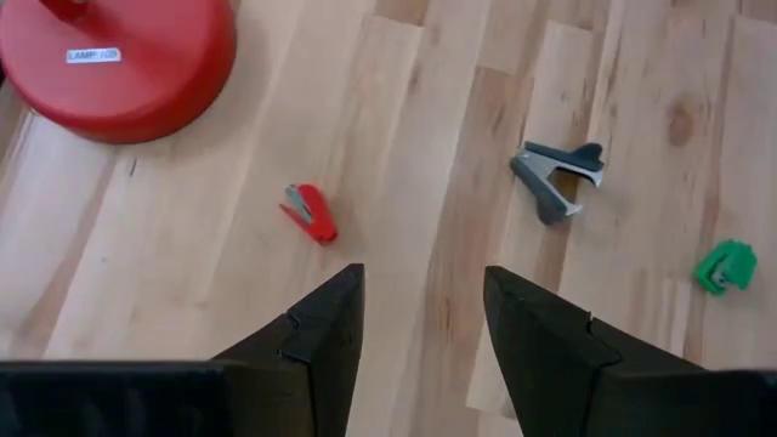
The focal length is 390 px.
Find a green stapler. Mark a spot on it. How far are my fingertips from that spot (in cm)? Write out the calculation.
Where the fingertips would meet: at (427, 291), depth ≈ 11.0 cm
Green stapler: at (725, 265), depth ≈ 24.8 cm
Forward = object depth − fingertip depth = 24.8 − 11.0 = 13.8 cm
Right of the fingertips ≈ 20.4 cm
Down from the fingertips ≈ 0.8 cm
Total distance = √(forward² + right² + down²) = √(13.8² + 20.4² + 0.8²) = 24.6 cm
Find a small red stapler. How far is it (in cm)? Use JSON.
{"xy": [308, 214], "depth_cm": 25.0}
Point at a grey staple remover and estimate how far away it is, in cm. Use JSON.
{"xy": [536, 165], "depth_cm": 25.8}
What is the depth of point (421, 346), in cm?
25.4
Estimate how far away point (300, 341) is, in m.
0.07
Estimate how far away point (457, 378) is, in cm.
25.1
